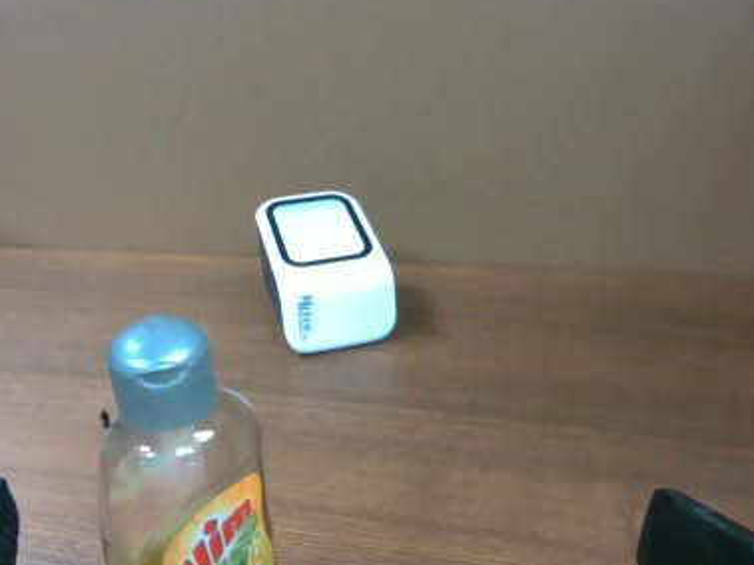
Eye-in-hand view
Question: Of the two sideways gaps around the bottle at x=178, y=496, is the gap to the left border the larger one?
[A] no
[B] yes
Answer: A

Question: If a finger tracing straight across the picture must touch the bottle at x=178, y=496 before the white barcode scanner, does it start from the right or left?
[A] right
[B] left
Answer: B

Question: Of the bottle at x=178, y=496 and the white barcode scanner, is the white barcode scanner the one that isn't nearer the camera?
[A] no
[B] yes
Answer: B

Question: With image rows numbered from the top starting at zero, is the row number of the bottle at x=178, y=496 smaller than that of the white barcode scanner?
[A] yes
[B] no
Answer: B

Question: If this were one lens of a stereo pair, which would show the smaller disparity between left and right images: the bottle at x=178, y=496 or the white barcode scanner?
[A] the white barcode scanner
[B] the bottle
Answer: A

